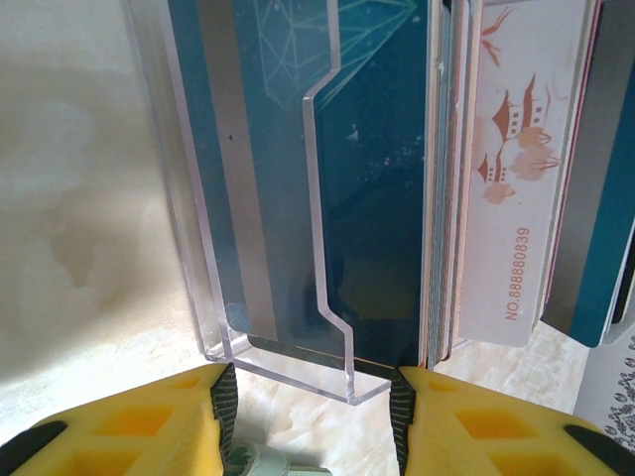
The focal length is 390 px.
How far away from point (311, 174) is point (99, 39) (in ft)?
0.179

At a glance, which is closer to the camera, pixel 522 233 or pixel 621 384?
pixel 522 233

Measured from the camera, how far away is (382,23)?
0.067m

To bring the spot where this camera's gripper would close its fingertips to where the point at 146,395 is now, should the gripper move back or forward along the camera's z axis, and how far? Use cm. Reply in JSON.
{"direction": "back", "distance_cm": 2.1}

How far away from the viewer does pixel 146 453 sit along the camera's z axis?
0.056 metres

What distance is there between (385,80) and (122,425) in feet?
0.256

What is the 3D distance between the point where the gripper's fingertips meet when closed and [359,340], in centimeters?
1.5

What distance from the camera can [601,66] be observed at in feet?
0.311

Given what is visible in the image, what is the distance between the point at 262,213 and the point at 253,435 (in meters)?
0.095

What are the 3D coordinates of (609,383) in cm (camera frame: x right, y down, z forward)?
(43.5, 20.7, 56.1)

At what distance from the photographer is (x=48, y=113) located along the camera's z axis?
8.1 cm

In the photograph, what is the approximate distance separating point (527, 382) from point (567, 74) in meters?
0.366

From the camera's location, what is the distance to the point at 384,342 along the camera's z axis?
0.300 ft

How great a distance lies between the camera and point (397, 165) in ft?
0.244

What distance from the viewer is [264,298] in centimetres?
10.3

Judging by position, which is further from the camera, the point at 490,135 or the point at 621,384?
the point at 621,384

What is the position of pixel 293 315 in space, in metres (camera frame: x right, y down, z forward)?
(-0.005, 0.019, 0.100)

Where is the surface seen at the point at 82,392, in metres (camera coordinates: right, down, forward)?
(-0.059, 0.039, 0.099)

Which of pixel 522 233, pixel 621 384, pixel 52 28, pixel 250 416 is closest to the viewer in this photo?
pixel 52 28

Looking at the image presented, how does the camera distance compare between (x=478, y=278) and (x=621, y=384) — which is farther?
(x=621, y=384)

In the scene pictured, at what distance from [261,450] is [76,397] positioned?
64 millimetres

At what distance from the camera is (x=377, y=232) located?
0.266 feet

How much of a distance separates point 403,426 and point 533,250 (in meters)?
0.056

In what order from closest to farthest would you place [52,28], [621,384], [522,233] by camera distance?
[52,28] → [522,233] → [621,384]

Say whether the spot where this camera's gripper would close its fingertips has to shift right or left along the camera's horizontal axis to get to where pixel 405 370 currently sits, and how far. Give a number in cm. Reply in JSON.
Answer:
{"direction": "right", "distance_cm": 2.0}

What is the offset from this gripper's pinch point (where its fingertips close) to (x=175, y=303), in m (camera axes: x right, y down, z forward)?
(-0.039, -0.016, 0.017)

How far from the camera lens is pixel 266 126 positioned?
0.275 ft
